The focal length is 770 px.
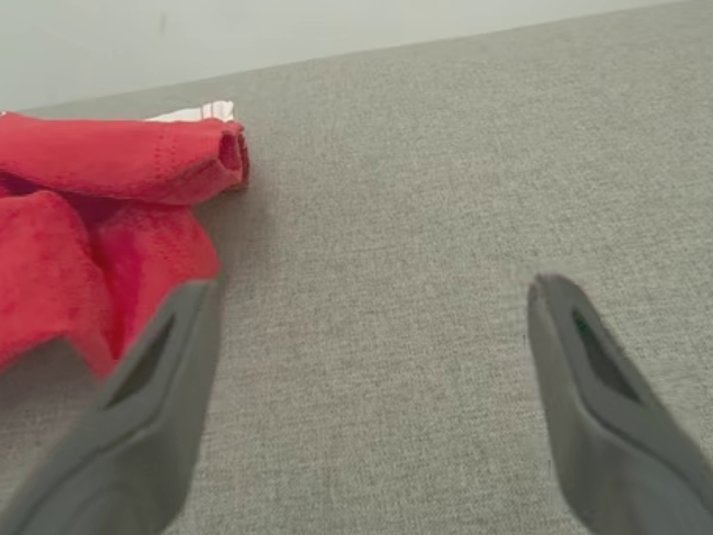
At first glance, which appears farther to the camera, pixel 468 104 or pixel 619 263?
pixel 468 104

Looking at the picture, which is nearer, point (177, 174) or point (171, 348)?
point (171, 348)

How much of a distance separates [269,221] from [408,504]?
0.144m

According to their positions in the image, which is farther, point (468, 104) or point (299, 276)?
point (468, 104)

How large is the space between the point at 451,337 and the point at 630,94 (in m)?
0.185

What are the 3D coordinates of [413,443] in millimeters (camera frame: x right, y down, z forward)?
(17, 50, 216)

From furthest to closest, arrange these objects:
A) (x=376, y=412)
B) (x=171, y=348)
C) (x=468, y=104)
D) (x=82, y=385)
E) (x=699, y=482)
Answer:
(x=468, y=104) → (x=82, y=385) → (x=376, y=412) → (x=171, y=348) → (x=699, y=482)

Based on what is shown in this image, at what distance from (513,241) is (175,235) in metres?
0.119

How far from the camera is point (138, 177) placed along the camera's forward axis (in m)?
0.238

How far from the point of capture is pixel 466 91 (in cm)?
39.1

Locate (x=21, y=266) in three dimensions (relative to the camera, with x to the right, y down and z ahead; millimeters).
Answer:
(-97, 0, 225)

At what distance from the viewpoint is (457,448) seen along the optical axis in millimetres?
213

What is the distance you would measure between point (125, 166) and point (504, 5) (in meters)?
0.485

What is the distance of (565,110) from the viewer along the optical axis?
1.159ft

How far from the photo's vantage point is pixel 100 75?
2.190 feet

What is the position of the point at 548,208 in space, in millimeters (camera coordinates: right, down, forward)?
(74, -23, 290)

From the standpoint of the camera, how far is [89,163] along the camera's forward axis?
0.238 metres

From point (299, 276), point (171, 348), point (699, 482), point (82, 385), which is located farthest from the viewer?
point (299, 276)

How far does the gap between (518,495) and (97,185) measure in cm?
15.5

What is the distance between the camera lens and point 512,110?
14.23 inches

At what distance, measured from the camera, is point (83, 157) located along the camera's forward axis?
0.780 feet

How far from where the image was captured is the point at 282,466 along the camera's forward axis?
21.8 centimetres
